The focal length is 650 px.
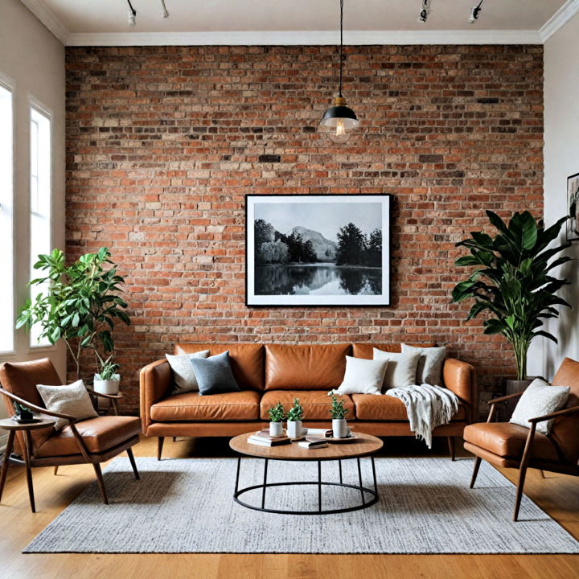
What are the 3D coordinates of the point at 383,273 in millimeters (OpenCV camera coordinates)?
(955, -167, 6566)

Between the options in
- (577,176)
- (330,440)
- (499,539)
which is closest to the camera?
(499,539)

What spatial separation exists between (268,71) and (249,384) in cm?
316

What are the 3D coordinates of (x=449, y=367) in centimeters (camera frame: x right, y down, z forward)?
(144, 70, 586)

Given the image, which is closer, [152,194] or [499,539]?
[499,539]

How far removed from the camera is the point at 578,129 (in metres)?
5.78

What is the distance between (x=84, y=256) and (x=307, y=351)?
2.33 metres

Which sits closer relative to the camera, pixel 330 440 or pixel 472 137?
pixel 330 440

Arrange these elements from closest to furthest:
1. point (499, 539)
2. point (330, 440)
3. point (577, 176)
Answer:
point (499, 539) < point (330, 440) < point (577, 176)

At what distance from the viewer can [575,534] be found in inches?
147

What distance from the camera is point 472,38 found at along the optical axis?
21.5 feet

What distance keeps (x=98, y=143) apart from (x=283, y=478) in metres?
3.93

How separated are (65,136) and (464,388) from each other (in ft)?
15.2

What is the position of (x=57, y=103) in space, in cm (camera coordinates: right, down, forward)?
(-231, -185, 646)

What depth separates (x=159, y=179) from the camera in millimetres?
6645

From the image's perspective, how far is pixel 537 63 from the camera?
6586mm

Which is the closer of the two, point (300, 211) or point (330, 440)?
point (330, 440)

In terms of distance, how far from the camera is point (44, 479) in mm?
4844

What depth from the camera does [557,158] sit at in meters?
6.22

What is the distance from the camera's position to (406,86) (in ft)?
21.7

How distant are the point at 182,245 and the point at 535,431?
3.90m

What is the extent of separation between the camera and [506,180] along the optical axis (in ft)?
21.6

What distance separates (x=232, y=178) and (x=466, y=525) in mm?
4101
